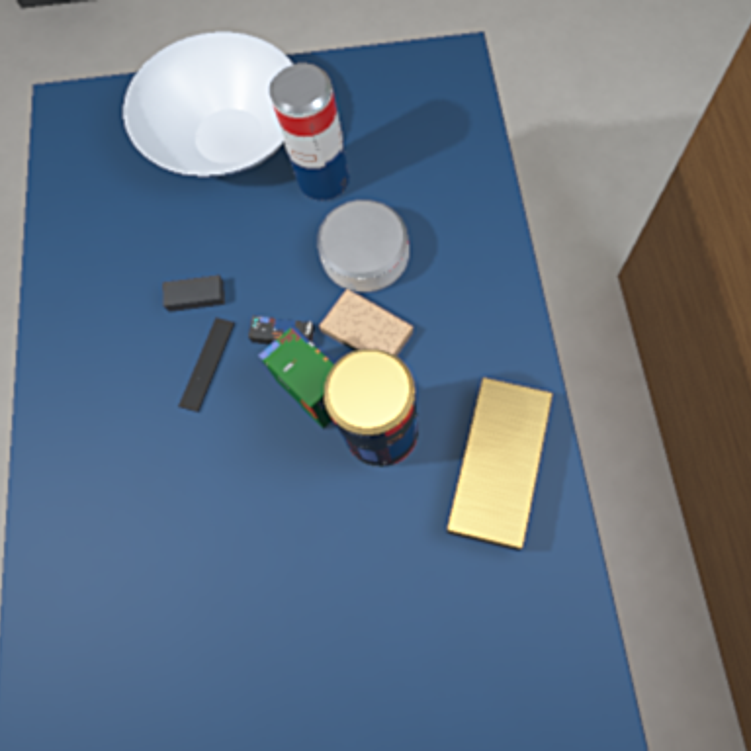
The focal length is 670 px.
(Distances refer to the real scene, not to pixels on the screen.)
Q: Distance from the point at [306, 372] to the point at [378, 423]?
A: 4.0 in
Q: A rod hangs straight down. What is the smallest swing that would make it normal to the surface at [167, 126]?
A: 41 deg
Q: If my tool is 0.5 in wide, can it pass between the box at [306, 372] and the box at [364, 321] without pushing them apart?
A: yep
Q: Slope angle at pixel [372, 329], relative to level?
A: 0 deg
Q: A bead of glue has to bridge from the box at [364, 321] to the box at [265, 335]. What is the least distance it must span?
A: 0.3 in
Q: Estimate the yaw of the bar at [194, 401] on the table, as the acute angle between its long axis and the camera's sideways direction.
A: 73 deg
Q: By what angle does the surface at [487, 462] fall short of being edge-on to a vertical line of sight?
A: 90 deg
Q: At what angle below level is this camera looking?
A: 70 deg
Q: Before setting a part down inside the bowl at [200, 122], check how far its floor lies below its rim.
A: 2.0 in
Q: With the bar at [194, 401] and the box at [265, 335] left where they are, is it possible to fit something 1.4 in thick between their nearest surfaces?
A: nope
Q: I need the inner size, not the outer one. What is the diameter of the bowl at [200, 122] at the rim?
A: 6.7 in
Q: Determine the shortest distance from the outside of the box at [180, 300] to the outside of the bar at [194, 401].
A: 0.5 in
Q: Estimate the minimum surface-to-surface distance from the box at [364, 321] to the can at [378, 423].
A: 1.0 in
